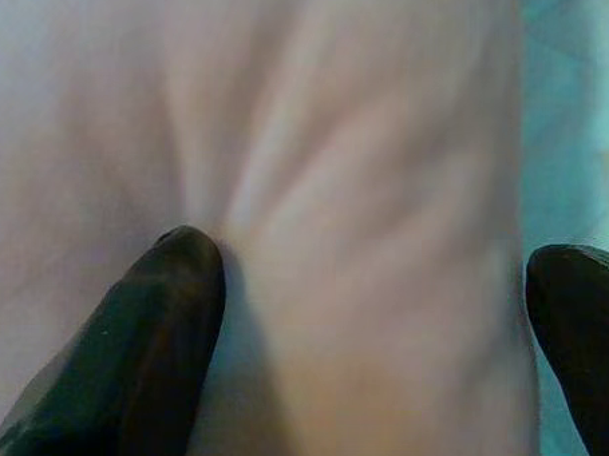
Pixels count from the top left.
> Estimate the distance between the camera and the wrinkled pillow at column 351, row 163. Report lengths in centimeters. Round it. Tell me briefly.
I'd estimate 10 centimeters.
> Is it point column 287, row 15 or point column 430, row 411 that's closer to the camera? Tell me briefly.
The nearer one is point column 430, row 411.
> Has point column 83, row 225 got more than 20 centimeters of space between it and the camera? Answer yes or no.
no
